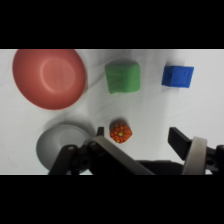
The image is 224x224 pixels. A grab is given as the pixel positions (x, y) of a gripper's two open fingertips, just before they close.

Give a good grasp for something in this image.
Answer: [[123, 61], [123, 93]]

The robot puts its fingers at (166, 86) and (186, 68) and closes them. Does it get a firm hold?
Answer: No

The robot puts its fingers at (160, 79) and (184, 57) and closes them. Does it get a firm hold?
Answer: No

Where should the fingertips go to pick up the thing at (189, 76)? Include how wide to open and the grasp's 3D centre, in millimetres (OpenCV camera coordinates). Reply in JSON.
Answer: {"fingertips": [[174, 89], [178, 64]], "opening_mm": 71, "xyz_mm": [183, -104, 346]}

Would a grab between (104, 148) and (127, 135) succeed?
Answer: No

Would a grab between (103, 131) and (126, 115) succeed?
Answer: No

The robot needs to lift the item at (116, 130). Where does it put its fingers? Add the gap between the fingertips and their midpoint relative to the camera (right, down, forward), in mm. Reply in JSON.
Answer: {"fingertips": [[109, 139], [132, 125]], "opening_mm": 88, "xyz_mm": [28, 62, 392]}

